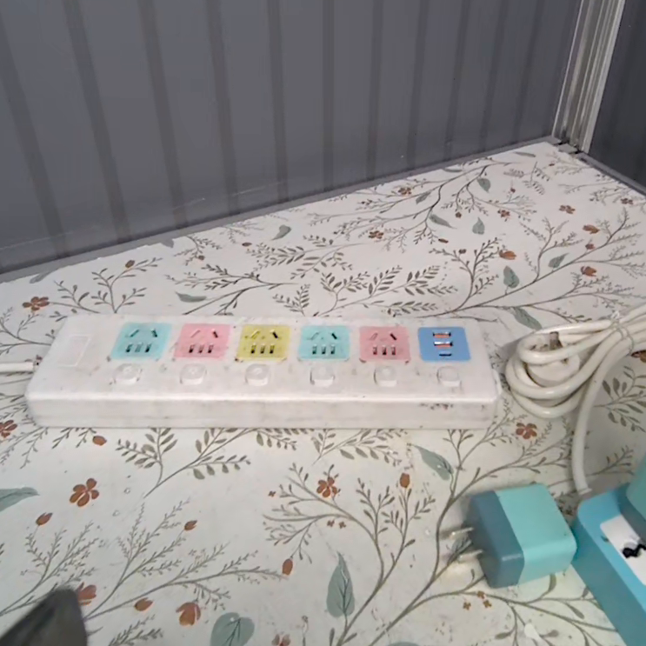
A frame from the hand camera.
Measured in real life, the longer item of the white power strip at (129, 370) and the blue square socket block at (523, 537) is the white power strip.
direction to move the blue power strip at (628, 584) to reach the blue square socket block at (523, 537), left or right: left
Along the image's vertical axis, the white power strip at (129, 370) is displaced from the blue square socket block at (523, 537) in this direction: up.
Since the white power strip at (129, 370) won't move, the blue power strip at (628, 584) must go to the left in the image to meet it.
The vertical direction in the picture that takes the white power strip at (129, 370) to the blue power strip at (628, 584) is down.
